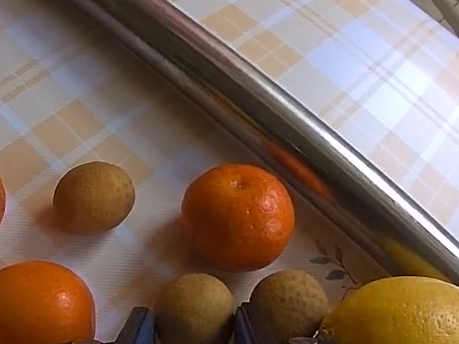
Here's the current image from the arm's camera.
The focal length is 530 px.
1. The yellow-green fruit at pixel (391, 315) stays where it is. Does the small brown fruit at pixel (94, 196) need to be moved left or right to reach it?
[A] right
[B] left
A
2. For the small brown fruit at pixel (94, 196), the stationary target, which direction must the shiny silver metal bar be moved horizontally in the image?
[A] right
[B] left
B
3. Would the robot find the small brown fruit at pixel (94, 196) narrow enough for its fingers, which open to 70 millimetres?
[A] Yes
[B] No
A
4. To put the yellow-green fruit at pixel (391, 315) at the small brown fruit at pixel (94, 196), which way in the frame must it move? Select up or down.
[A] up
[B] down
A
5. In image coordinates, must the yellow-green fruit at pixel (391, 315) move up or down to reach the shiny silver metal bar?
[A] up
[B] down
A
